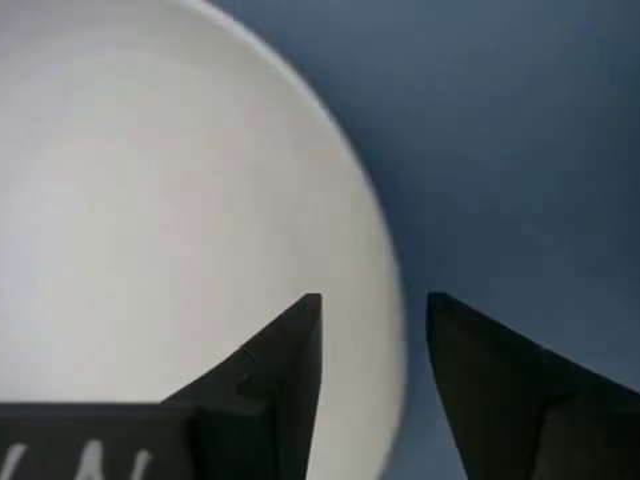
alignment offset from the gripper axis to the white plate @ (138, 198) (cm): left: 8, then up: 2
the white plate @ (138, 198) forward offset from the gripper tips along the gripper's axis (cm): 5
